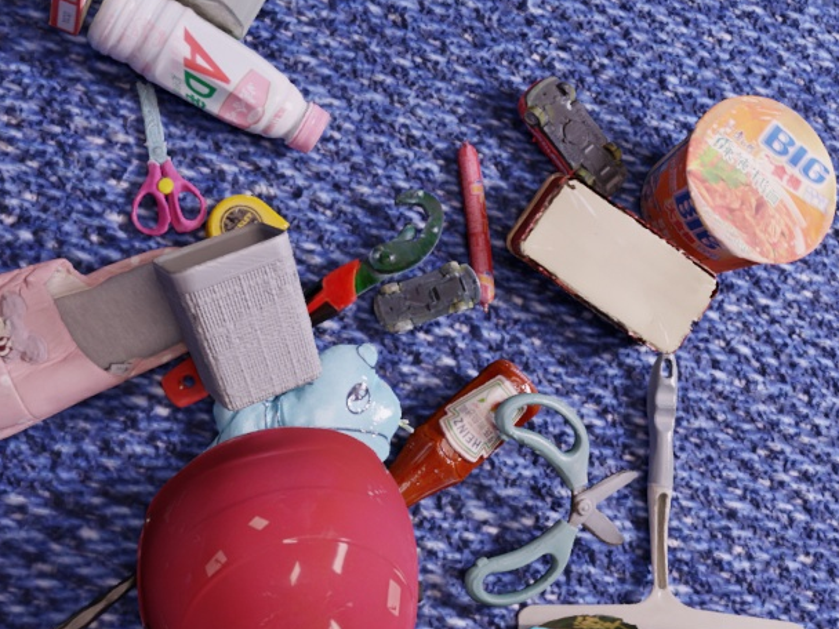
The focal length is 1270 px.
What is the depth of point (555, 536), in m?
1.00
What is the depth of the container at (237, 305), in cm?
93.8
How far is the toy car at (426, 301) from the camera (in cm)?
105.4
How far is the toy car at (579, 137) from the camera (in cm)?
112.4
